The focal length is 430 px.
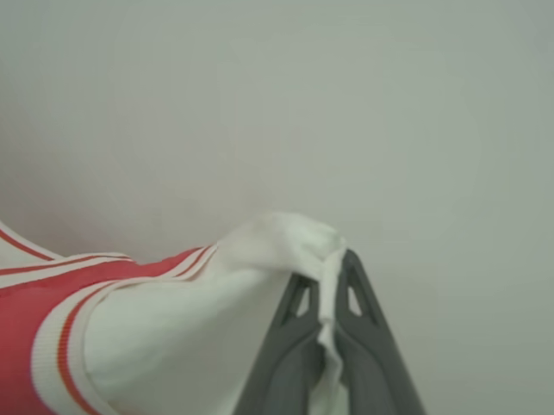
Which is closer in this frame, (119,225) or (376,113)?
(376,113)

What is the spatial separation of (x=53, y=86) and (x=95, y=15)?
0.060 metres

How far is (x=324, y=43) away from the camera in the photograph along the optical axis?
0.245 metres

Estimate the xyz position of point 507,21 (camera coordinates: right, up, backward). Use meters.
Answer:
(0.118, 0.096, -0.209)

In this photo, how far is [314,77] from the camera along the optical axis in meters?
0.251

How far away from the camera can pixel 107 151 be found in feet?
1.027

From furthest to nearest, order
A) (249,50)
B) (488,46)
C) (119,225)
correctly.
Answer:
(119,225), (249,50), (488,46)

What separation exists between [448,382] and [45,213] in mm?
326

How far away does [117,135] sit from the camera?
30.7 cm

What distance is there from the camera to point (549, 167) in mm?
218

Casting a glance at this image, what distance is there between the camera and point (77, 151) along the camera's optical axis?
322 mm

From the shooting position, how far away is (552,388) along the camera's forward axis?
0.808 ft

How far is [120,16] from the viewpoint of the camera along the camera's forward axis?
284 mm

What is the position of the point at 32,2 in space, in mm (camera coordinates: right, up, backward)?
(-161, 136, -303)

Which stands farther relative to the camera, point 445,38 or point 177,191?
point 177,191

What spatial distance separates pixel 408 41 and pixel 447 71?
26 mm

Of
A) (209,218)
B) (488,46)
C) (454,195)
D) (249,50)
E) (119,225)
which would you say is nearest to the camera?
(488,46)

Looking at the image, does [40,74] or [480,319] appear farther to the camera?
[40,74]

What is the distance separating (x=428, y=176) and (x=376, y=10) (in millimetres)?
95

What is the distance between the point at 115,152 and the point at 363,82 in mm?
179

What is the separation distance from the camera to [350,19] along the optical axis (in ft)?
0.776

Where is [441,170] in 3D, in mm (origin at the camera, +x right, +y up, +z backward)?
(96, 22, -239)

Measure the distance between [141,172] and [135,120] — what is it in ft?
0.116
